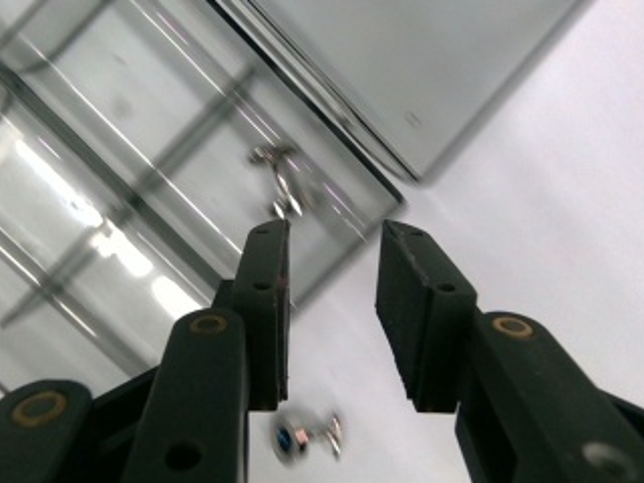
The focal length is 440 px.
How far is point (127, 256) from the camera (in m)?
0.163
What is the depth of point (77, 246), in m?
0.161
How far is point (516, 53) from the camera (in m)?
0.159
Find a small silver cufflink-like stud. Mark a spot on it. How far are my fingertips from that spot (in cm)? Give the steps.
Where the fingertips would meet: at (331, 274), depth ≈ 11.2 cm
Small silver cufflink-like stud: at (296, 431), depth ≈ 17.5 cm
Forward = object depth - fingertip depth = 17.5 - 11.2 = 6.3 cm
Right of the fingertips ≈ -0.9 cm
Down from the fingertips ≈ 6.8 cm
Total distance = sqrt(forward^2 + right^2 + down^2) = sqrt(6.3^2 + (-0.9)^2 + 6.8^2) = 9.3 cm
